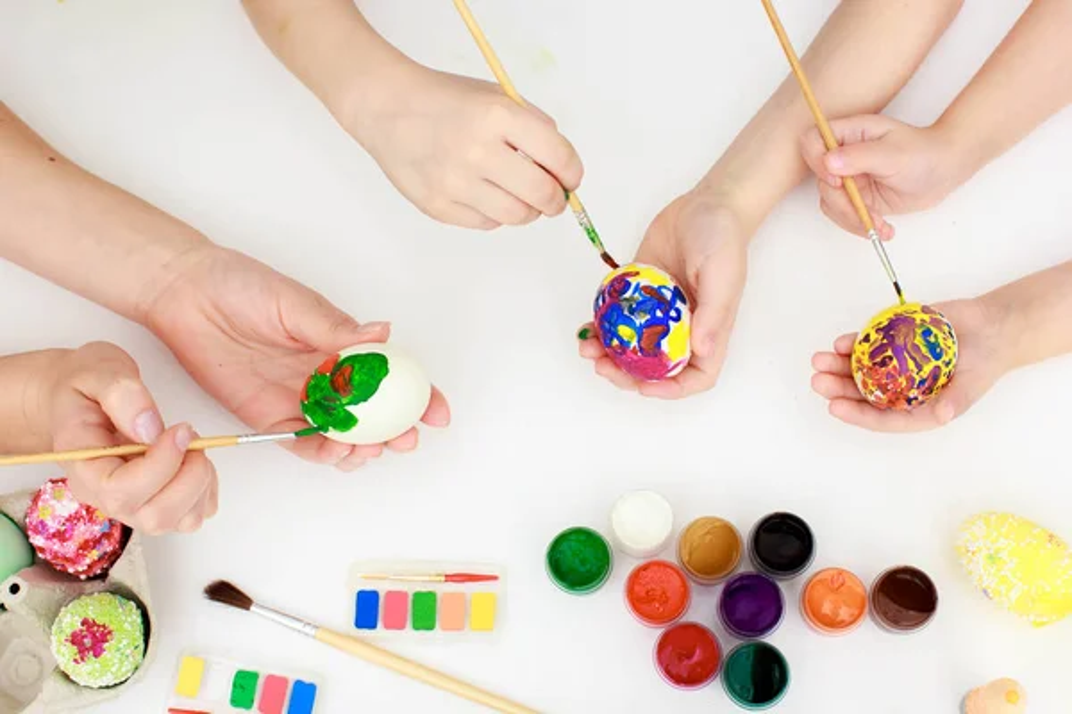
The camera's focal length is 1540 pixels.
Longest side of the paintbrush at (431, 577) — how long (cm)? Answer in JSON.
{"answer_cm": 6.3}
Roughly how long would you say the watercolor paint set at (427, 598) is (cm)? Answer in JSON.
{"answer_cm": 7.0}
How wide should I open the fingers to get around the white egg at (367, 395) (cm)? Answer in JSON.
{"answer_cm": 4.3}
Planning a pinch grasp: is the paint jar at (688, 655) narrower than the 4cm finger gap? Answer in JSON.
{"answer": true}
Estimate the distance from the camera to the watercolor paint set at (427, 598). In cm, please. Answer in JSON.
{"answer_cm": 69.7}
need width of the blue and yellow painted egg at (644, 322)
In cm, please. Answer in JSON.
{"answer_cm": 4.1}
